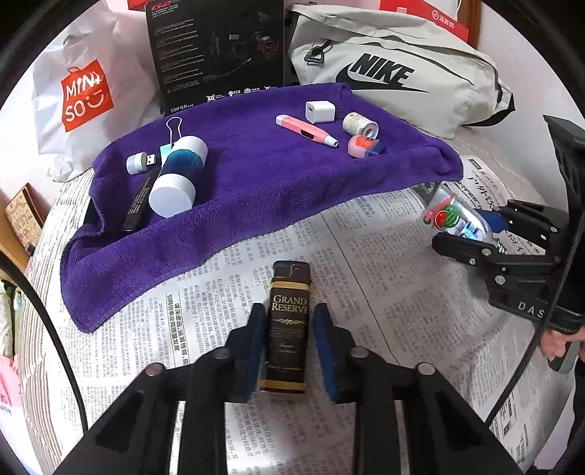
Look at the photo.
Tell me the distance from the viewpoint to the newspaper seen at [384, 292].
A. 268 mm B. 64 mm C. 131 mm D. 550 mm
C. 131 mm

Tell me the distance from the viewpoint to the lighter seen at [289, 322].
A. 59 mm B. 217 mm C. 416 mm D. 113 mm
D. 113 mm

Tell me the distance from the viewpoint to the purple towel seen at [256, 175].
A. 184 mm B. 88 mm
A. 184 mm

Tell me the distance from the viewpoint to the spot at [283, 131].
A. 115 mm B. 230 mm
B. 230 mm

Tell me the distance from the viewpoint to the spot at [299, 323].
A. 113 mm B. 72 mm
A. 113 mm

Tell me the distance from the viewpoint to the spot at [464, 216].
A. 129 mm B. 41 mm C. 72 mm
A. 129 mm

